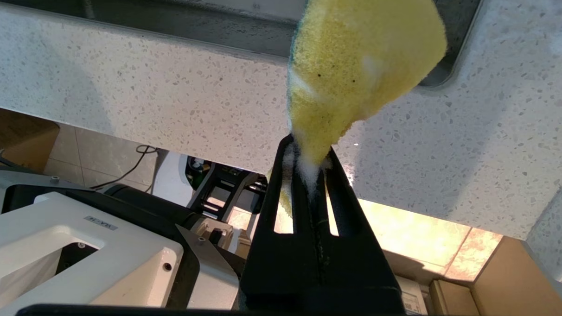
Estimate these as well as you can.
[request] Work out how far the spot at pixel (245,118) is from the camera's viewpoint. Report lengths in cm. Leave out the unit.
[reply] 25.4
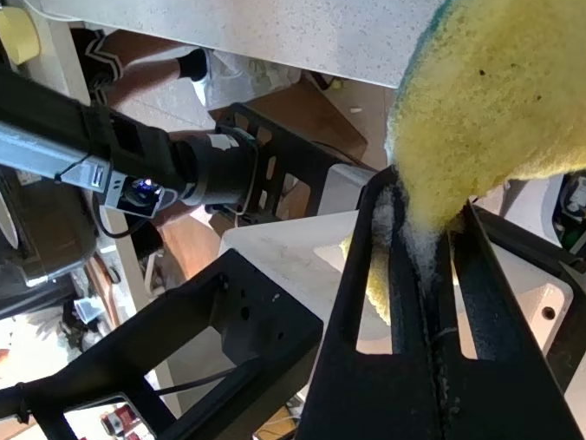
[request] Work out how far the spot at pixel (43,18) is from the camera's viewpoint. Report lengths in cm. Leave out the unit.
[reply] 114.8
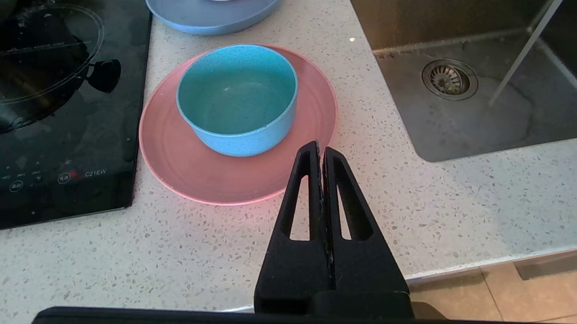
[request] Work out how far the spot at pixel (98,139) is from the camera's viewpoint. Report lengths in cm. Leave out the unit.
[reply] 26.8
